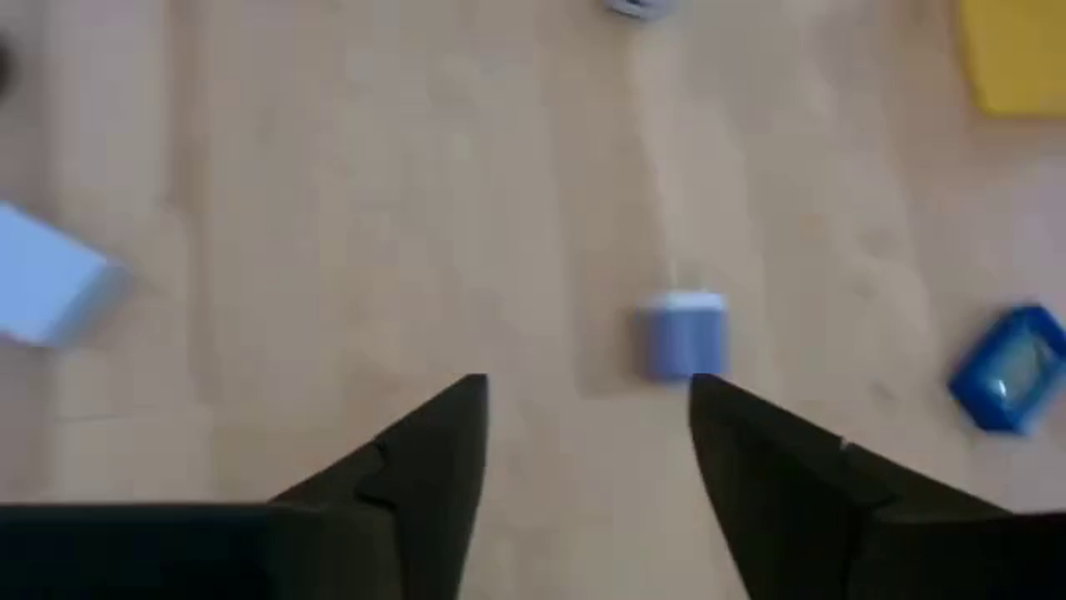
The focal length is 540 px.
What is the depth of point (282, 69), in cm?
22.2
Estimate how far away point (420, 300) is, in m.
0.218
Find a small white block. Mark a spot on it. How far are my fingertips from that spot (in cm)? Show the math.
Where the fingertips would meet: at (588, 392), depth: about 10.9 cm
Small white block: at (60, 277), depth: about 17.8 cm
Ahead = object depth - fingertip depth = 17.8 - 10.9 = 6.9 cm
Right of the fingertips: about -16.9 cm
Down from the fingertips: about -2.6 cm
Straight-line distance = sqrt(ahead^2 + right^2 + down^2) = sqrt(6.9^2 + (-16.9)^2 + (-2.6)^2) = 18.4 cm
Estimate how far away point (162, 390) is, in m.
0.193
